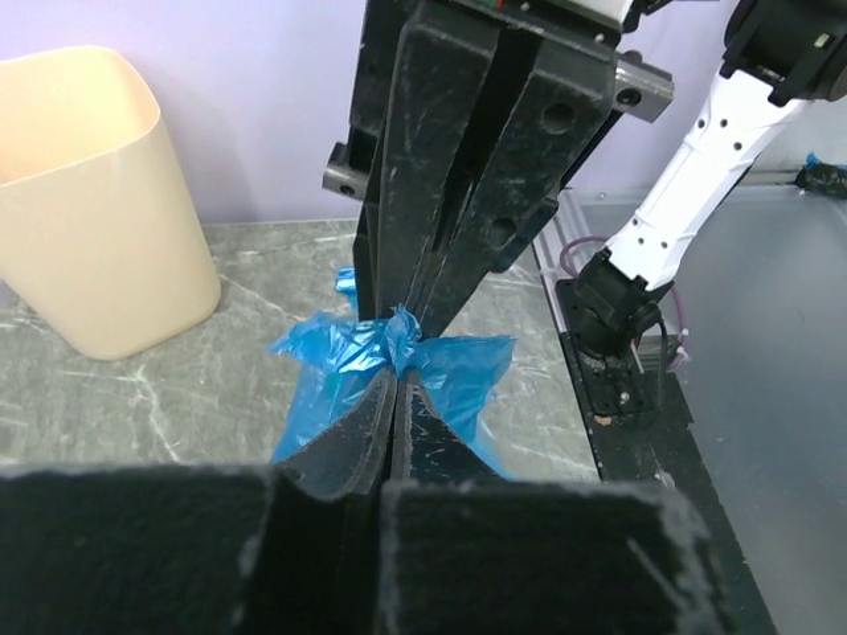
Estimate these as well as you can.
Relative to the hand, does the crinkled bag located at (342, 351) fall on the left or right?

Left, as far as I can tell.

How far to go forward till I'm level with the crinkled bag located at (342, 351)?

About 1.4 centimetres.

